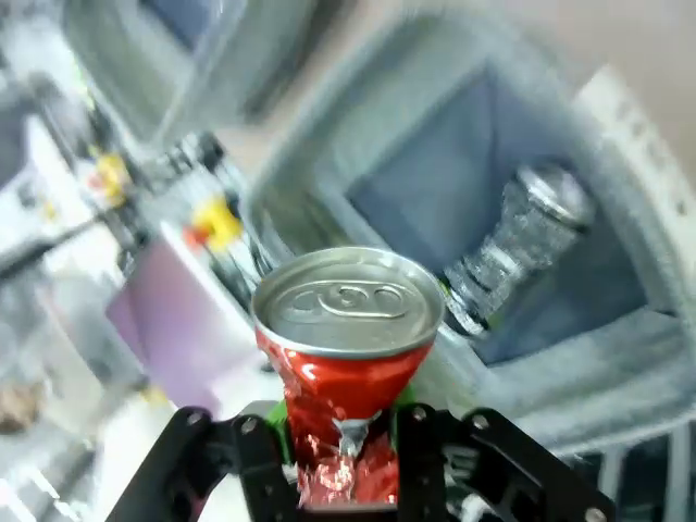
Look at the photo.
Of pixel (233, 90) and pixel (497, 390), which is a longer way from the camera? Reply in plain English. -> Pixel (497, 390) lies farther out.
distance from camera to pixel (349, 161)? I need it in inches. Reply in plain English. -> 11.7 inches or so.
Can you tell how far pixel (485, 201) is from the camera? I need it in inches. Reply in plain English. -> It's roughly 10.2 inches from the lens.
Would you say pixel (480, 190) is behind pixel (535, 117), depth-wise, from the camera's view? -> yep
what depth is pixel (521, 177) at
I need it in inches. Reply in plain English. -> Somewhere near 7.9 inches.
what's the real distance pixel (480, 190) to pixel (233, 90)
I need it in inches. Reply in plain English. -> My estimate is 7.2 inches.
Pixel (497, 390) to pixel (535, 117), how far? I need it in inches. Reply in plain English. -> Around 9.0 inches.
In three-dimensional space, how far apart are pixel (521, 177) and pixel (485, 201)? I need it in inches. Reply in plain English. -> That's roughly 2.4 inches.
